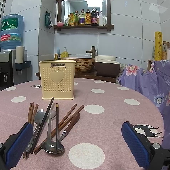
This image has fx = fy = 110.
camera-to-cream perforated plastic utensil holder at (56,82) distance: 421 millimetres
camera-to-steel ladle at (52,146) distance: 189 millimetres
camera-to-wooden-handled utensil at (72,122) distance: 284 millimetres
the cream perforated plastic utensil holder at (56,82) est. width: 129 millimetres
